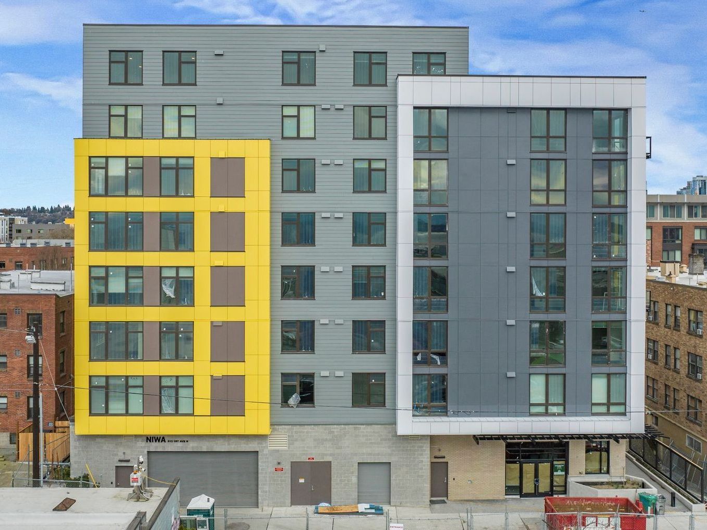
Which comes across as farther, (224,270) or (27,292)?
(27,292)

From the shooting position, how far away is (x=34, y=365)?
75.4ft

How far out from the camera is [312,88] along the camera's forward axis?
2678cm

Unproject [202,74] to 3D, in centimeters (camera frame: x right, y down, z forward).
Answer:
(-720, -912, 2672)

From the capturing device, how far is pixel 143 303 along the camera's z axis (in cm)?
2627

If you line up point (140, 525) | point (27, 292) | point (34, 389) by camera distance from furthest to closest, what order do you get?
1. point (27, 292)
2. point (34, 389)
3. point (140, 525)

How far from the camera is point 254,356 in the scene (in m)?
26.3

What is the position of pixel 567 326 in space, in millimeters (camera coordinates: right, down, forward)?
(10147, 2932, 26142)

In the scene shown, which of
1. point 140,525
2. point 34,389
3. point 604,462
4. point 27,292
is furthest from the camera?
point 27,292

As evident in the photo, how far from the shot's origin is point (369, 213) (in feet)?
87.7

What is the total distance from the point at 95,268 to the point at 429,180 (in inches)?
639

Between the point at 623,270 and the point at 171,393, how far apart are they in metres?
22.1

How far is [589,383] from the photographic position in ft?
86.0

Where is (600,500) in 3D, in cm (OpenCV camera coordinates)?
(1075, 1026, 2397)

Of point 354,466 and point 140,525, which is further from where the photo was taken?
point 354,466

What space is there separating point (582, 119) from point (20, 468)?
33895 mm

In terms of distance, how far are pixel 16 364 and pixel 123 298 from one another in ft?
44.1

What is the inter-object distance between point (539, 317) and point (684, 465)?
11902mm

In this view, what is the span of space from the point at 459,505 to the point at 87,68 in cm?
2752

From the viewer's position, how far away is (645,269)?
25665 millimetres

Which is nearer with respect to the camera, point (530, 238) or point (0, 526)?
point (0, 526)

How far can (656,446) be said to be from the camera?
31.1 m

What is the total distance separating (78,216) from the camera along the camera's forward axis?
26.1 metres
